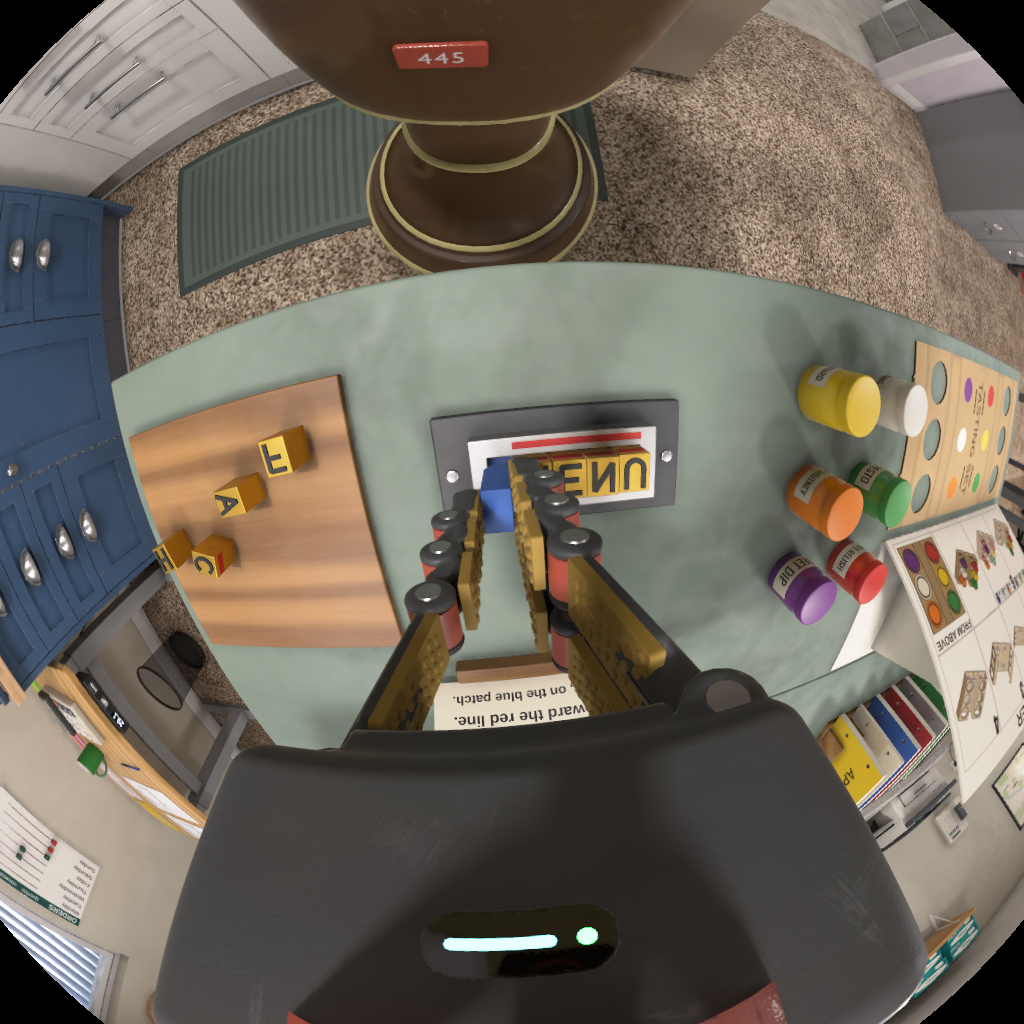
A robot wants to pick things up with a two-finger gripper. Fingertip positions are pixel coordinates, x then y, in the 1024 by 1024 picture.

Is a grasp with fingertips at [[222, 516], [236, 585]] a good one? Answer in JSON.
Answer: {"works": true}

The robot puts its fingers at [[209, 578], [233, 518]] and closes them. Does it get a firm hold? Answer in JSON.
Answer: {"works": true}

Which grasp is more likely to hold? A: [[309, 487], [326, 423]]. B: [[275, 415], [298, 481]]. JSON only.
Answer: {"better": "B", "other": "slips"}

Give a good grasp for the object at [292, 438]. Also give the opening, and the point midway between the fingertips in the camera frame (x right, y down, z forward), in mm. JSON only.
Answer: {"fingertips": [[273, 421], [312, 472]], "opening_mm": 40, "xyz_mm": [-132, -39, 209]}

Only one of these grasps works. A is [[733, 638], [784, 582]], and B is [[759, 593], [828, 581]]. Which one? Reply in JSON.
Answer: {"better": "B", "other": "finger_hits_object"}

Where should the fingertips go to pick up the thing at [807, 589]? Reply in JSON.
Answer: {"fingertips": [[773, 611], [820, 554]]}

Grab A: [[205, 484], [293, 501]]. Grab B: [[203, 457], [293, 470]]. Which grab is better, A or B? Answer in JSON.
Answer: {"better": "A", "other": "slips"}

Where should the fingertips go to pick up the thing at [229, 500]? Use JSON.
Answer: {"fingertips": [[235, 440], [259, 536]]}

